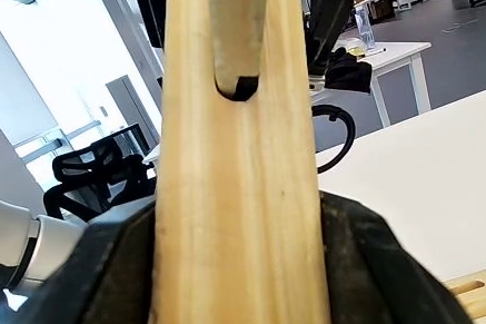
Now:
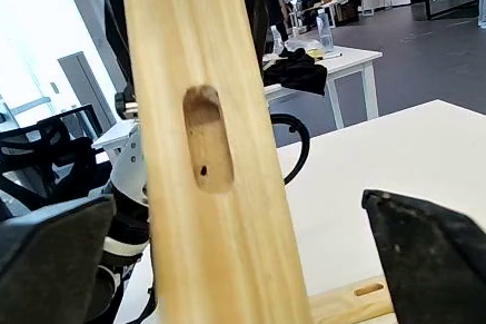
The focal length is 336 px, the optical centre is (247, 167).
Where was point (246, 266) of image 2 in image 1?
moved
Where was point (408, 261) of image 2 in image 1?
on the gripper
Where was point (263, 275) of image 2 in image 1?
moved
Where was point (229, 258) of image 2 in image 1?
moved
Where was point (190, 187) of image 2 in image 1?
moved
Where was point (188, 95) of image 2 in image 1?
moved
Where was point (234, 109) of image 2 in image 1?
moved
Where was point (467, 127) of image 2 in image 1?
out of view
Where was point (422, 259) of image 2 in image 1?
on the gripper
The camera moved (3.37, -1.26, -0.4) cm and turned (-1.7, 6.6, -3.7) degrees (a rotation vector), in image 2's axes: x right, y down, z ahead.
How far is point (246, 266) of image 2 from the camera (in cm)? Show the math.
Same point in image 1: it moved, so can't triangulate
Depth by eye ≈ 8.2 cm
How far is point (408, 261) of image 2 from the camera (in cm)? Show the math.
Same point in image 1: it moves with the camera, so can't triangulate
Depth by eye ≈ 7.6 cm
